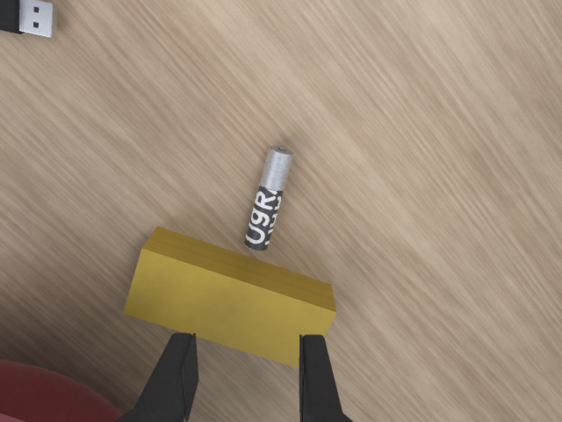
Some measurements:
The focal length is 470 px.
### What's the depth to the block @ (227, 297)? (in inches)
7.6

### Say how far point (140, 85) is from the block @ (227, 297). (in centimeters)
9.2

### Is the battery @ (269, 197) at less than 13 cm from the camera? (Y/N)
N

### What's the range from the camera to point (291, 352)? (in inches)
8.0

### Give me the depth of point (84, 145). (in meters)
0.197

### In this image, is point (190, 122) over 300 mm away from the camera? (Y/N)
N

